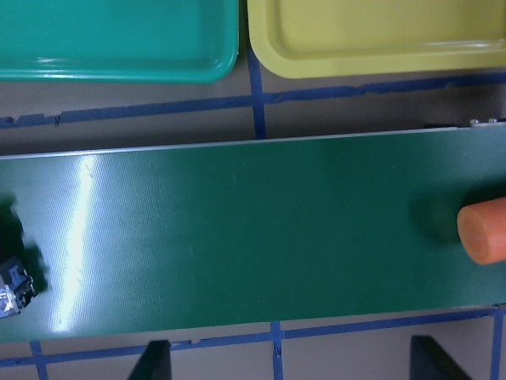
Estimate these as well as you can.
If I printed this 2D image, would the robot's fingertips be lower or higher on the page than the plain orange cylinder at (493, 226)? Lower
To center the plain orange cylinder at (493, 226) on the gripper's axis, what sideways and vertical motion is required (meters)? Right by 0.156 meters, up by 0.028 meters
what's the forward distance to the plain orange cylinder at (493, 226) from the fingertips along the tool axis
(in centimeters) 12.7 centimeters
